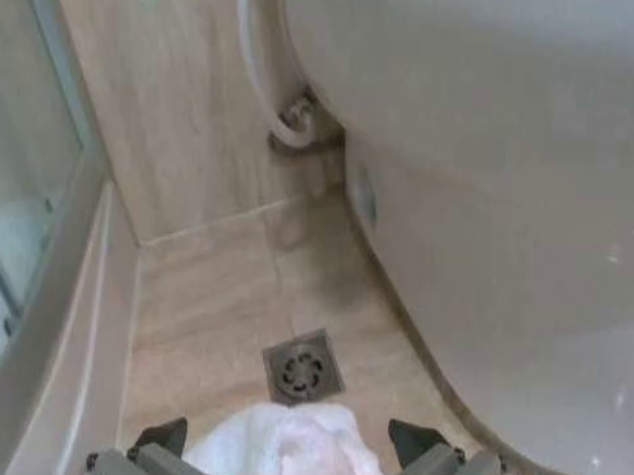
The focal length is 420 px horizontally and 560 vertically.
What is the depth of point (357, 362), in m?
0.54
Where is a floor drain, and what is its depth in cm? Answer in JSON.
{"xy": [302, 366], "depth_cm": 55.7}
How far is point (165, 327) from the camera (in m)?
0.64
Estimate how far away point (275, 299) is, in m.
0.64
